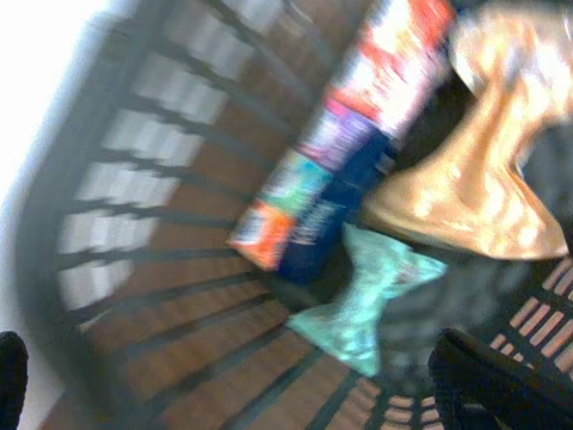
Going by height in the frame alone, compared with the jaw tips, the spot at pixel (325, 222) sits higher.
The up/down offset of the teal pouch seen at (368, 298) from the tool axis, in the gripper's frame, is 6 inches down.
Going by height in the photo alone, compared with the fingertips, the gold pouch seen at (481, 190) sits higher.
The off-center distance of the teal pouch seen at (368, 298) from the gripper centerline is 4 inches to the right.
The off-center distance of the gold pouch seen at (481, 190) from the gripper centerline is 7 inches to the right.
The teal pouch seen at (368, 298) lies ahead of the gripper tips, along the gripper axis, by 8 inches.
